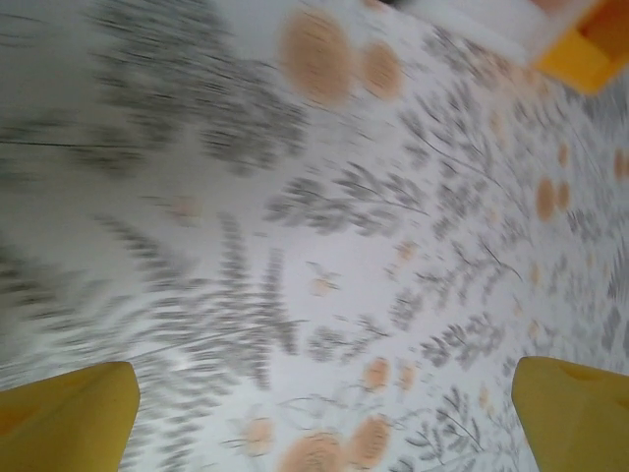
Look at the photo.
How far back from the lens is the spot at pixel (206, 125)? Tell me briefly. The depth is 0.143 meters.
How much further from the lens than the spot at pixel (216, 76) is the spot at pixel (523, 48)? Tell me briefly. That's about 0.070 meters.
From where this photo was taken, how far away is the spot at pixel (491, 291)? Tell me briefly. Its depth is about 0.283 meters.
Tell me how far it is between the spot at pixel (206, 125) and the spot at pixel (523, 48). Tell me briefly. Roughly 0.185 meters in a straight line.
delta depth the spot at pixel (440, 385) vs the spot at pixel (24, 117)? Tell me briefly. Depth difference is 0.138 meters.
